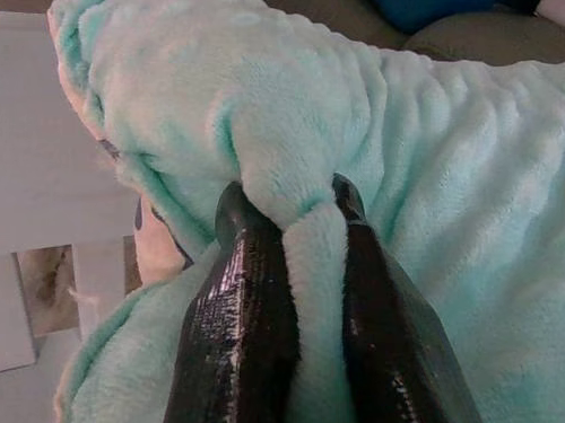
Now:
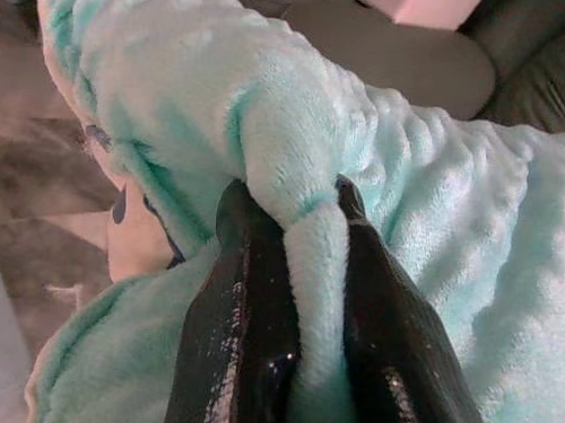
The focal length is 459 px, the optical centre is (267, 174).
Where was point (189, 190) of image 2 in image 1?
moved
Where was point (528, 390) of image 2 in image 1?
moved
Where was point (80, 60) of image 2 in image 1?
moved
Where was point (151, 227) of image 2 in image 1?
moved
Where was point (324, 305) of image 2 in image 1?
moved
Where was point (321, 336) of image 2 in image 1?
moved
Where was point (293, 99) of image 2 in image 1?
moved
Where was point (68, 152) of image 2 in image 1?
hidden
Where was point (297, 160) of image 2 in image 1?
moved
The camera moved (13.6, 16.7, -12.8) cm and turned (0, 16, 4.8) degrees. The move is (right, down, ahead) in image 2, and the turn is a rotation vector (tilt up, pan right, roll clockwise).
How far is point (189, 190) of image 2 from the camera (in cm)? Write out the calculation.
Match in image 1: it moved, so can't triangulate
Depth ~ 11.1 cm
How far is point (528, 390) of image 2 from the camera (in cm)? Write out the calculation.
Match in image 1: it moved, so can't triangulate
Depth ~ 8.9 cm
